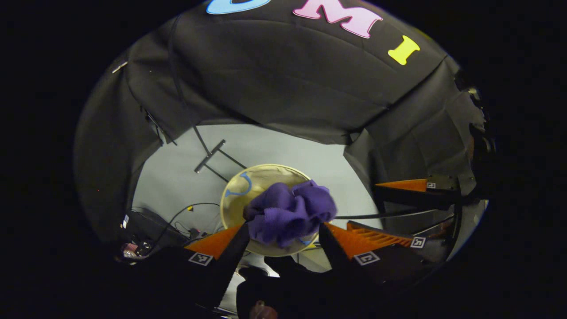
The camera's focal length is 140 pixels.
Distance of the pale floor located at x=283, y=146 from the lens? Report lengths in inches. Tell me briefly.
The distance from the camera to the pale floor located at x=283, y=146 is 43.6 in.
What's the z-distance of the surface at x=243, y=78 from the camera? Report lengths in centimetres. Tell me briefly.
The surface at x=243, y=78 has a depth from the camera of 59.2 cm.
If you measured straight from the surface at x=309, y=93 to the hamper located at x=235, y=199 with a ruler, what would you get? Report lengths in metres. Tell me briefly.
The surface at x=309, y=93 and the hamper located at x=235, y=199 sit about 0.710 m from each other.
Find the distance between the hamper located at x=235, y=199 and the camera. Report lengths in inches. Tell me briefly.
Along the camera's viewing axis, the hamper located at x=235, y=199 is 18.6 in out.
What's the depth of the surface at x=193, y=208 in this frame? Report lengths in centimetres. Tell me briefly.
The distance between the lens and the surface at x=193, y=208 is 75.4 cm.
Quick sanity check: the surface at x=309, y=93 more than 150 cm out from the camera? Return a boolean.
false
